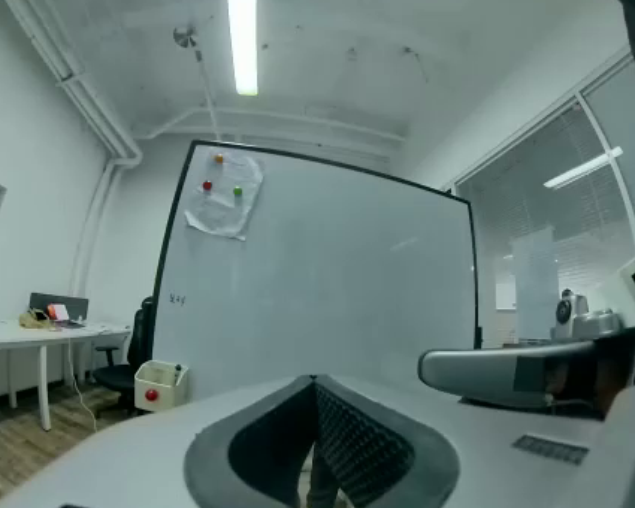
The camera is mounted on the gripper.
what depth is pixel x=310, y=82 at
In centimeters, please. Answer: 242.6 centimeters.
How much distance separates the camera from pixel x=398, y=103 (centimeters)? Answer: 261.8 centimeters.
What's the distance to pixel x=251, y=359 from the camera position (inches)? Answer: 23.4 inches.
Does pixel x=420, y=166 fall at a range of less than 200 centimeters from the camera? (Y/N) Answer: N.
